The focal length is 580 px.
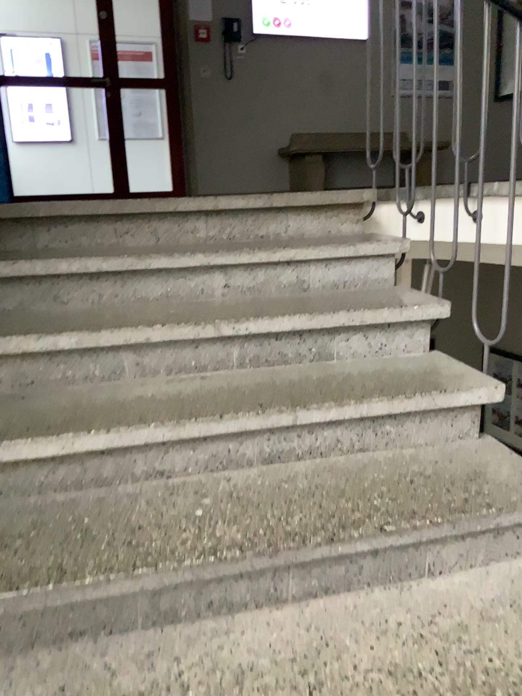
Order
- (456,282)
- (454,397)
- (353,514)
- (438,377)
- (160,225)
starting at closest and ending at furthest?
(353,514), (454,397), (438,377), (456,282), (160,225)

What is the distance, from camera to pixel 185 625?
1.15 meters

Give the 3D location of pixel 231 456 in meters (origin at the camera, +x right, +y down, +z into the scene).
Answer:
(-0.07, 0.28, 1.41)

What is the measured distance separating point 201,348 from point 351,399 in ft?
1.46

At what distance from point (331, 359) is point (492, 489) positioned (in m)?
0.58

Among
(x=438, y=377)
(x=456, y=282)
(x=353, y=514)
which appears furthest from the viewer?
(x=456, y=282)

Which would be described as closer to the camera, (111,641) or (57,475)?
(111,641)

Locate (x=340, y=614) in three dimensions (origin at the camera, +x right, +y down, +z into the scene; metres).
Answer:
(0.16, 0.55, 1.17)

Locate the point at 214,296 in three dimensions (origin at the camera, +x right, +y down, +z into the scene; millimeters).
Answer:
(-143, -140, 1844)

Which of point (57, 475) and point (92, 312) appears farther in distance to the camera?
point (92, 312)

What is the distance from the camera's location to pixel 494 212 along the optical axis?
4.98 feet

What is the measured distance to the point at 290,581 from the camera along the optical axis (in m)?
1.18

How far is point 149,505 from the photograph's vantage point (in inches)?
51.2

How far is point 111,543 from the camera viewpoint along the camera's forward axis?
1.15 meters

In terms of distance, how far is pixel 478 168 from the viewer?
1.53 m

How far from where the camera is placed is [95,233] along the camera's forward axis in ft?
6.70

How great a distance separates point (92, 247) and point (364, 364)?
0.99 meters

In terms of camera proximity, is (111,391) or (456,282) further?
(456,282)

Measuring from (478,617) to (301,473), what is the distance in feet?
1.59

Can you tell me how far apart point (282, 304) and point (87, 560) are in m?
0.97

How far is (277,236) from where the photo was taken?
2.18m

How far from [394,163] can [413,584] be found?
4.70 ft

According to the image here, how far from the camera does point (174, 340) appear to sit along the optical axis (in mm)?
1601
